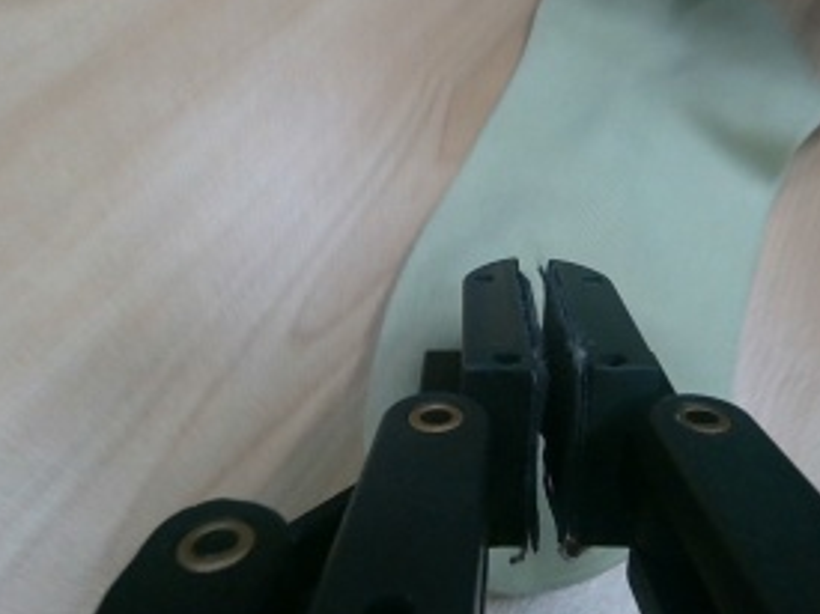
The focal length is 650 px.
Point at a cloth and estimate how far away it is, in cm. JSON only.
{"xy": [663, 108], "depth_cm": 18.2}
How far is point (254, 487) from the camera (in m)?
0.114
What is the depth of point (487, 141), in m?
0.164
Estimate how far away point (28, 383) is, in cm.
11.4
